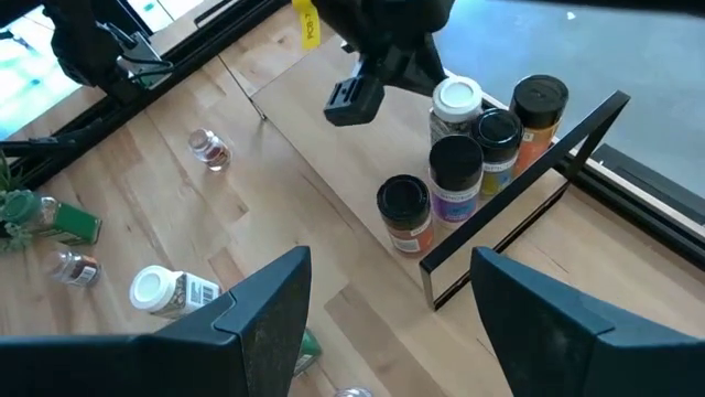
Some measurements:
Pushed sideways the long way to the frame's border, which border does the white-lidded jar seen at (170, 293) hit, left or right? right
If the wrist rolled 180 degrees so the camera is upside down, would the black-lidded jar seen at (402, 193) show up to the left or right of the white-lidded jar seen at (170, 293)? left
